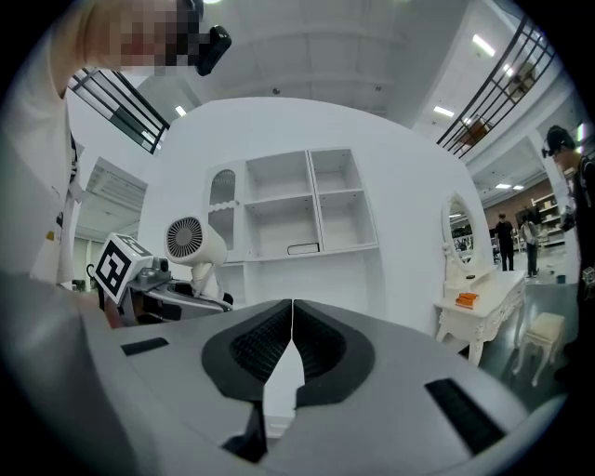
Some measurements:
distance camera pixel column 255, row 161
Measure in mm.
Approx. 858 millimetres
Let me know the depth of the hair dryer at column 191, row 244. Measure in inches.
Approx. 6.6 inches
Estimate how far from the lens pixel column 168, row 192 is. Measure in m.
Approx. 1.124 metres
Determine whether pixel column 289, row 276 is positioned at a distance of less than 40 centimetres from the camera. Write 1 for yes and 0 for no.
0
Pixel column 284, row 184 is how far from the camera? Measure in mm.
Approx. 1048 millimetres
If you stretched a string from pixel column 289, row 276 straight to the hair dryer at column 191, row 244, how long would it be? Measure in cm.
Approx. 80.5 centimetres
